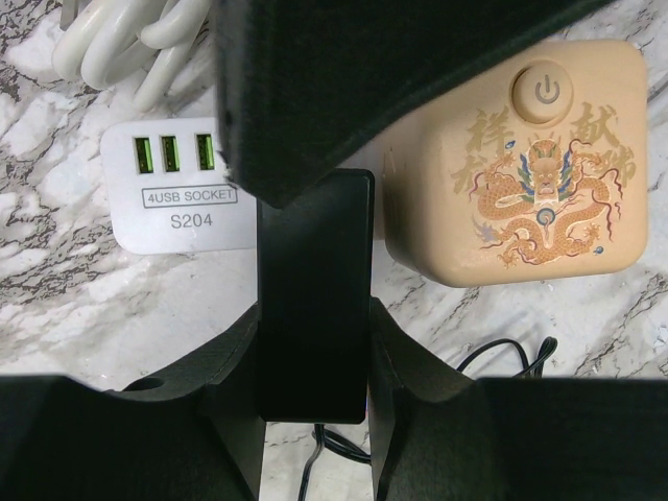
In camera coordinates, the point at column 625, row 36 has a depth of 17.8 centimeters.
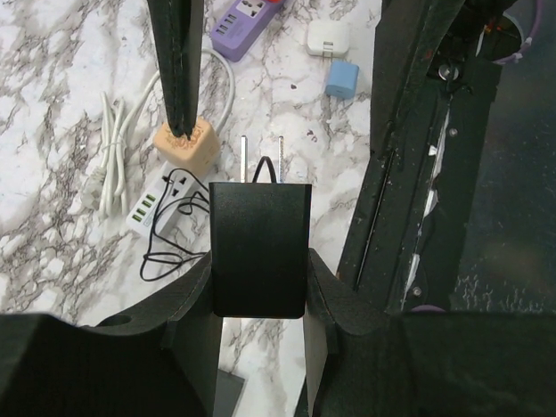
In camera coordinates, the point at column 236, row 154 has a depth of 50.4 centimeters.
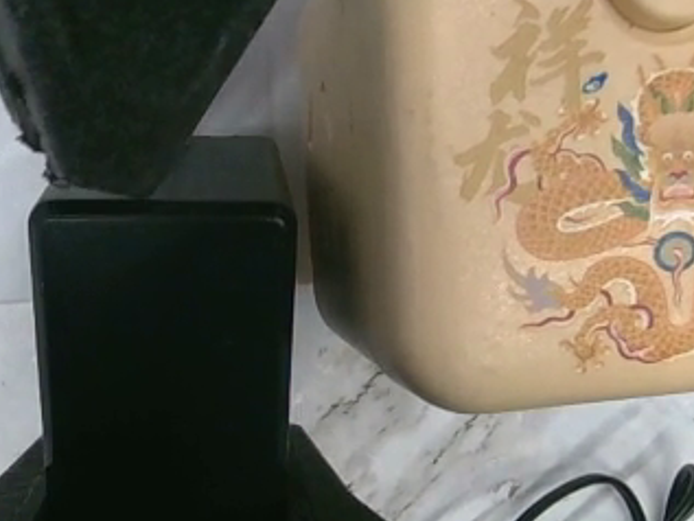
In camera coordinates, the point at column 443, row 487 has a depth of 19.4 centimeters.
